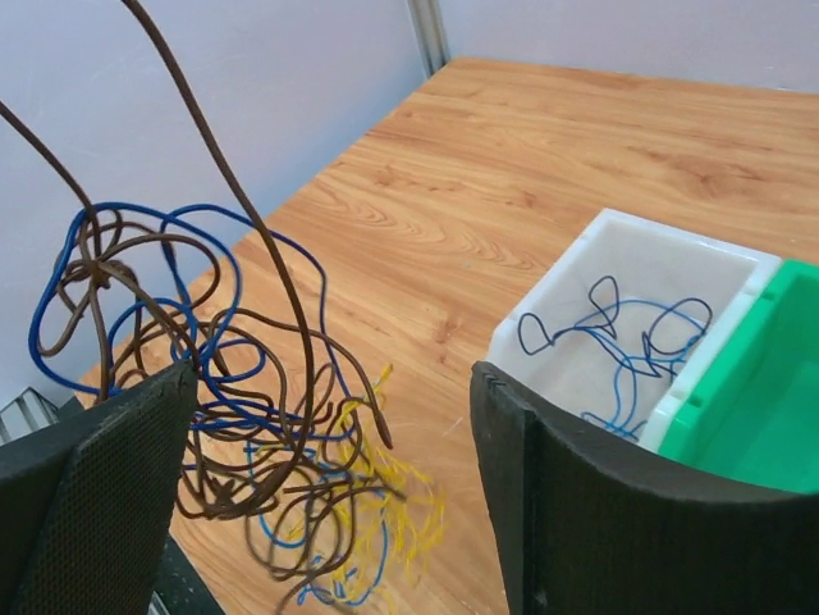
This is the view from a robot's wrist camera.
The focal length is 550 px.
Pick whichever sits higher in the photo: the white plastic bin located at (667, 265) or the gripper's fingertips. the white plastic bin located at (667, 265)
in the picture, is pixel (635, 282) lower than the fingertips no
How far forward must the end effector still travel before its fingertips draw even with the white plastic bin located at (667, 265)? 20.1 centimeters
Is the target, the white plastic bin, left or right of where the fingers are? right
